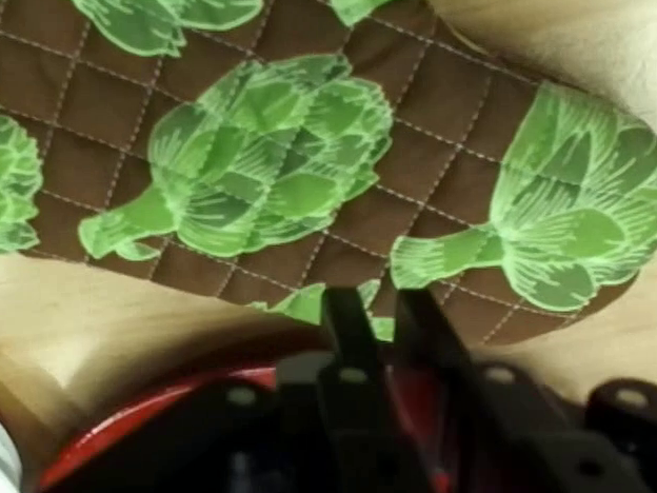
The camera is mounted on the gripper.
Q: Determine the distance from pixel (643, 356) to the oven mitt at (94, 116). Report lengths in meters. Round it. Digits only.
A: 0.23
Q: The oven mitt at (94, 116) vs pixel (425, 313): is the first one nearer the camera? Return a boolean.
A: False
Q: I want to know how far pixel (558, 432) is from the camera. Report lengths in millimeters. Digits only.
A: 110
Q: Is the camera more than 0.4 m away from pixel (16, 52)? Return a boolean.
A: False
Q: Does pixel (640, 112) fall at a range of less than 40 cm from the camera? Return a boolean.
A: True
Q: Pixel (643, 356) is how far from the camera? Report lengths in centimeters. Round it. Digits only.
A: 32
